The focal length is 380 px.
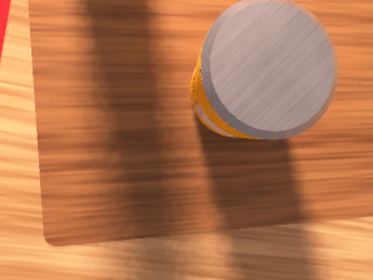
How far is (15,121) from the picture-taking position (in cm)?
29.0

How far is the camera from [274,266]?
0.30m

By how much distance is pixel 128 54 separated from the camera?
0.29 meters

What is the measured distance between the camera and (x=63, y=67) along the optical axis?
0.949ft

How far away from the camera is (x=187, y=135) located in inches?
11.49

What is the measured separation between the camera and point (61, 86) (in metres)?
0.29

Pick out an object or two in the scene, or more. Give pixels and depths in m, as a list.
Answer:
- can (264, 71): 0.170 m

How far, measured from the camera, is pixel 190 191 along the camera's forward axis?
293 mm

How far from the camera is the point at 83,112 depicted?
290 millimetres
